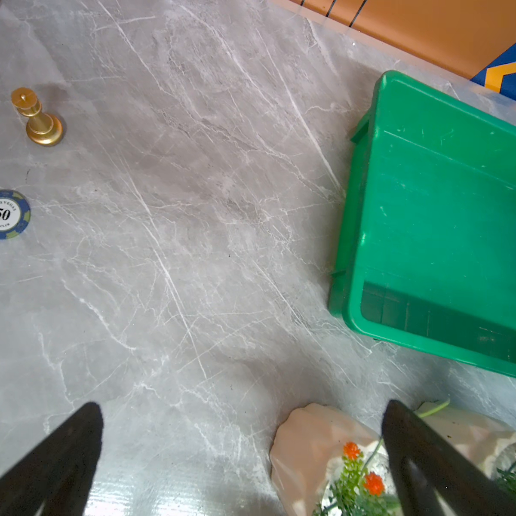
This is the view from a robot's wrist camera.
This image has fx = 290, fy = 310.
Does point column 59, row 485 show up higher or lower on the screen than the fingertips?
Lower

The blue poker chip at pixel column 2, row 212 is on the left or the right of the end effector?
Left

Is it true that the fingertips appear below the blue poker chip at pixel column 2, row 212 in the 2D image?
Yes

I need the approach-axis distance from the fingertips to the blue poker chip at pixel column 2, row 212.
Approximately 0.173 m

